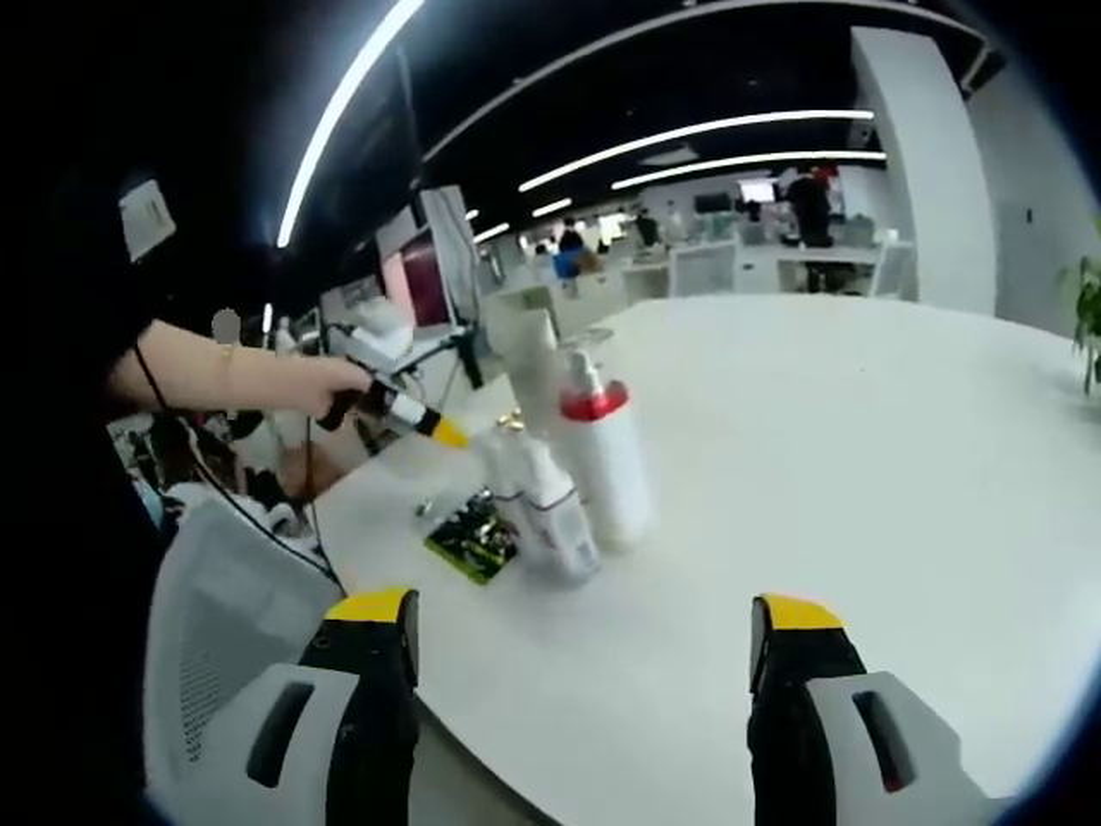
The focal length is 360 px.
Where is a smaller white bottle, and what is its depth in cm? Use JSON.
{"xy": [556, 515], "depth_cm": 21.8}
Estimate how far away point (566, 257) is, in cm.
296.1
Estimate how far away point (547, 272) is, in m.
3.172
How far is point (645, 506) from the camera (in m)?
0.263
